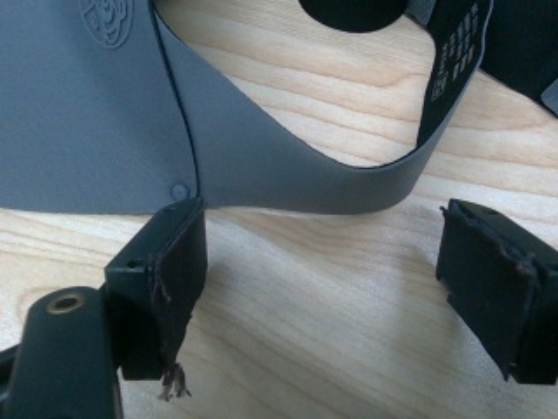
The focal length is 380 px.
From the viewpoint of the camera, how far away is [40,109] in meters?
0.111

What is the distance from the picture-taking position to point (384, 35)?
0.510ft

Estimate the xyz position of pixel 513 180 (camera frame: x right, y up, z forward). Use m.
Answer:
(0.076, 0.009, 0.121)

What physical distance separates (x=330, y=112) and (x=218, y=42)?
0.190 ft

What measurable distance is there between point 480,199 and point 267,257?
69 millimetres

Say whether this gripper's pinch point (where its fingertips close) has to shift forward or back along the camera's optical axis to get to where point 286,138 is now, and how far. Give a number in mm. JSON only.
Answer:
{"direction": "back", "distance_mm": 20}

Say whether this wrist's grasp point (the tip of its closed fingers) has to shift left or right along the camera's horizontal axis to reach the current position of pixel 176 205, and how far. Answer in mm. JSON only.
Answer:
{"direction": "left", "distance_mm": 35}

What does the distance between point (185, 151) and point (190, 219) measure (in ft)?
0.094

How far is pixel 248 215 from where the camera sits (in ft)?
0.383

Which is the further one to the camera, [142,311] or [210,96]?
[210,96]

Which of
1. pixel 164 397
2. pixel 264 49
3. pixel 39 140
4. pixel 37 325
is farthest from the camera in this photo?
pixel 264 49

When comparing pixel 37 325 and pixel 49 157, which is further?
pixel 49 157

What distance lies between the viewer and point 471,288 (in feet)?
0.257

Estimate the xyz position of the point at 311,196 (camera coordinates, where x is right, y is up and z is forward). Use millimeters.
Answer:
(9, 4, 105)

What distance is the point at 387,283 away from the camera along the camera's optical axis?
4.15 inches

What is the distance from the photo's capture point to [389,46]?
0.152m

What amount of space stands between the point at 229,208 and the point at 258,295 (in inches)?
1.16

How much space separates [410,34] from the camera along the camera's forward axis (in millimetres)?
156

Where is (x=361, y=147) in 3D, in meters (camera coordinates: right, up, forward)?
(0.028, 0.021, 0.128)

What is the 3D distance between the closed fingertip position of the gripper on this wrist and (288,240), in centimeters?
0.8

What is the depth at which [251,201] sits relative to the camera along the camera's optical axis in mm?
113

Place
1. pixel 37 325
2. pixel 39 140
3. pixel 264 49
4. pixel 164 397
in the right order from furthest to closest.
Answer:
pixel 264 49 > pixel 39 140 > pixel 164 397 > pixel 37 325

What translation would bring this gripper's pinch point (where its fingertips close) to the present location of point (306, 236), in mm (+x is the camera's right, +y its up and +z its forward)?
(-3, -2, 1)

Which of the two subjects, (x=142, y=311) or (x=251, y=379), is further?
(x=251, y=379)

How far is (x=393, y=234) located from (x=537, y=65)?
3.23 inches

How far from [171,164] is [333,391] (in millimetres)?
74

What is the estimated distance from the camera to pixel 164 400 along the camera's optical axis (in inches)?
3.58
